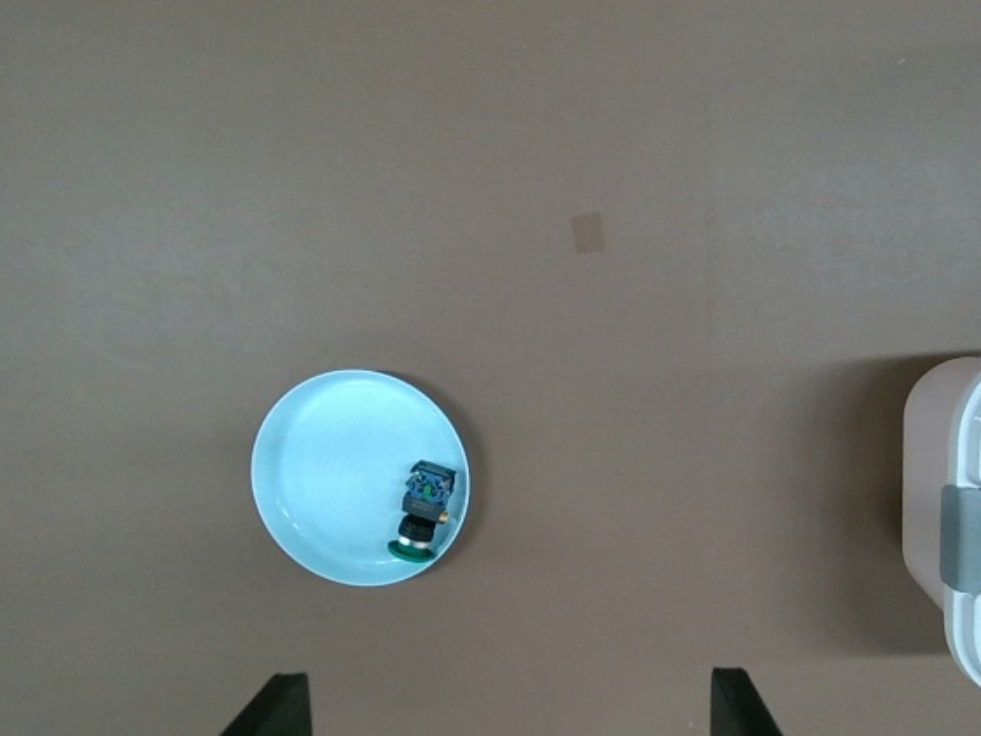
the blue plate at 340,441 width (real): 18.2 cm
